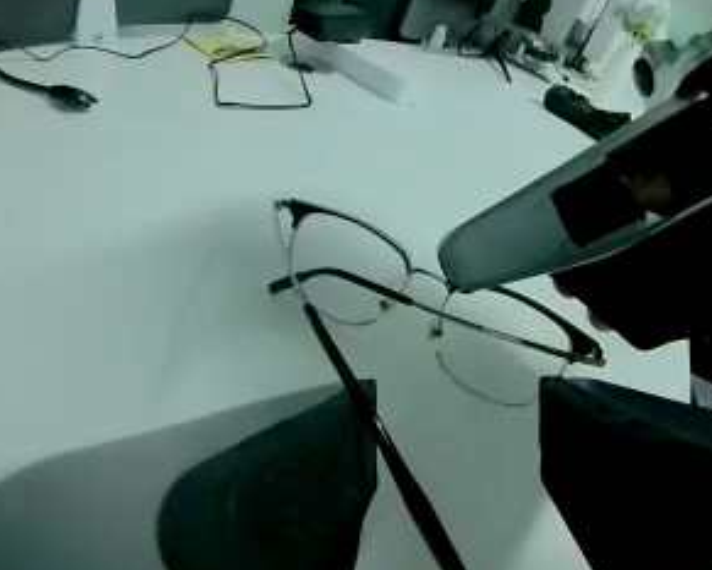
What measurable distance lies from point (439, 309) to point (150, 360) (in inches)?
5.56

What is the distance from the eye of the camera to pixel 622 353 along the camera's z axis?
0.210 metres

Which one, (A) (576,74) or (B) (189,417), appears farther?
(A) (576,74)

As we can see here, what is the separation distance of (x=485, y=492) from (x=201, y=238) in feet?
0.600

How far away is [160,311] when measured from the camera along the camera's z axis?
0.168m

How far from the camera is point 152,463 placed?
0.470 ft

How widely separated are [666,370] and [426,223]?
20.5 centimetres

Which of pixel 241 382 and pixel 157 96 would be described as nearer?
pixel 241 382

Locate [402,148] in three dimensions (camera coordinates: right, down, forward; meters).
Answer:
(0.039, -0.125, 0.322)

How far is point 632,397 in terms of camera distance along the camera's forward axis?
65 mm

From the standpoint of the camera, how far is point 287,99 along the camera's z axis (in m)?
0.334

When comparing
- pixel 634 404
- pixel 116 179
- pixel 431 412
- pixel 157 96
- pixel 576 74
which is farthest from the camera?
pixel 576 74

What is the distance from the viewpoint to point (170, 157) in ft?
0.771

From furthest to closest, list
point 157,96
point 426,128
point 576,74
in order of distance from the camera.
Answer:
1. point 576,74
2. point 426,128
3. point 157,96

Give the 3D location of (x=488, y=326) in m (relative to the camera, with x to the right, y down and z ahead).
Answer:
(0.074, 0.026, 0.204)

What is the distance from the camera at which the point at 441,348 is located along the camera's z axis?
189 mm

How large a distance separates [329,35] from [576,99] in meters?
0.512

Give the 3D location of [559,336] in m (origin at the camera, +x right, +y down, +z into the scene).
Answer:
(0.124, 0.037, 0.210)

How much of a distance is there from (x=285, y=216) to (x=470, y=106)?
385mm

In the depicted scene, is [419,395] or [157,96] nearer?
[419,395]

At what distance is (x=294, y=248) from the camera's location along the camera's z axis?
0.696 ft

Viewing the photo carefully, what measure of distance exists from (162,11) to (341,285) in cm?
39.0

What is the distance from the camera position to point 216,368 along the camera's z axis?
6.27 inches
